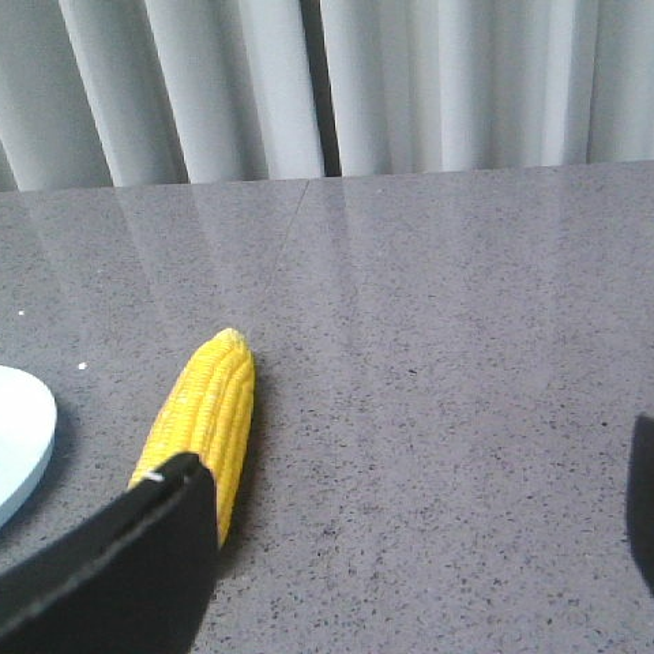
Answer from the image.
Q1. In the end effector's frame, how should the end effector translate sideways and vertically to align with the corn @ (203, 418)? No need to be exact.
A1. Left: 4 inches, then down: 4 inches

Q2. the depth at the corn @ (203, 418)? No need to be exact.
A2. 14 inches

